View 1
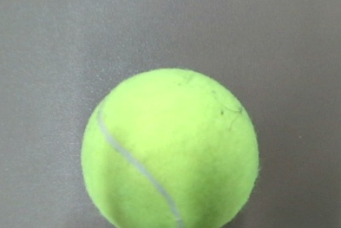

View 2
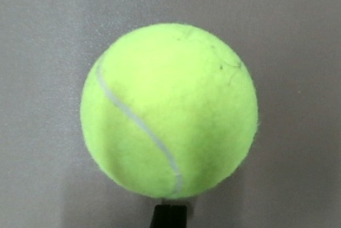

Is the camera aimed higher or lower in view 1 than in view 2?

higher

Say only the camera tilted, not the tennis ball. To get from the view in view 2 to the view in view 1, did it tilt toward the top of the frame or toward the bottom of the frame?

toward the top of the frame

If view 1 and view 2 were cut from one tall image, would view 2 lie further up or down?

down

